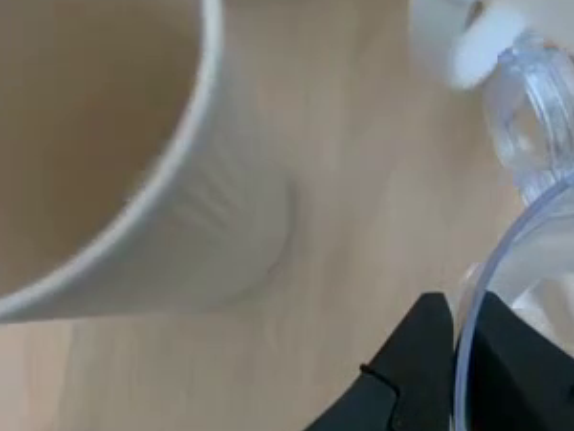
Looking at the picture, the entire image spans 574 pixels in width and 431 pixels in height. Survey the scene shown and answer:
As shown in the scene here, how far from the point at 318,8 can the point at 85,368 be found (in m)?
0.133

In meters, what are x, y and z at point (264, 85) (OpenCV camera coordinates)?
(-0.006, -0.042, 0.202)

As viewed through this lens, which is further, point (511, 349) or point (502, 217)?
point (502, 217)

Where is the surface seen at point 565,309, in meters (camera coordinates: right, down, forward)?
(0.064, 0.022, 0.133)

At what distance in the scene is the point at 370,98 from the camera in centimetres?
19.2

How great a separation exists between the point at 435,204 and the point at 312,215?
0.121ft

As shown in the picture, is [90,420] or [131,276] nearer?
[131,276]

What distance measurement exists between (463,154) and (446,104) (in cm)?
1.7

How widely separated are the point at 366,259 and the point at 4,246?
0.300 feet

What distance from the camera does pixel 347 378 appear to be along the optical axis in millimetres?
177

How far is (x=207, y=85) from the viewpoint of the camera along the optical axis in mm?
89

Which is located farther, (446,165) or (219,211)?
(446,165)

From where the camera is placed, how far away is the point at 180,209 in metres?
0.095

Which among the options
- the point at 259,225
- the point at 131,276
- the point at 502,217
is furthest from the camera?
the point at 502,217

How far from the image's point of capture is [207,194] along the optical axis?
0.335 feet

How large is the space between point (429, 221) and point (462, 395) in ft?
0.320

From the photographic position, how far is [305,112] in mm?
197

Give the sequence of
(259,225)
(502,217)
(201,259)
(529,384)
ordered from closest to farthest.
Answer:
(529,384)
(201,259)
(259,225)
(502,217)

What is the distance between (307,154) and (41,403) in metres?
0.244

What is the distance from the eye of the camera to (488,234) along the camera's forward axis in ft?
0.577

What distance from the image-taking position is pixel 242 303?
0.188 m

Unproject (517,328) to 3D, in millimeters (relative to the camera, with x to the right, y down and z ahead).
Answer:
(33, 16, 84)

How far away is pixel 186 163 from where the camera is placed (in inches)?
3.45
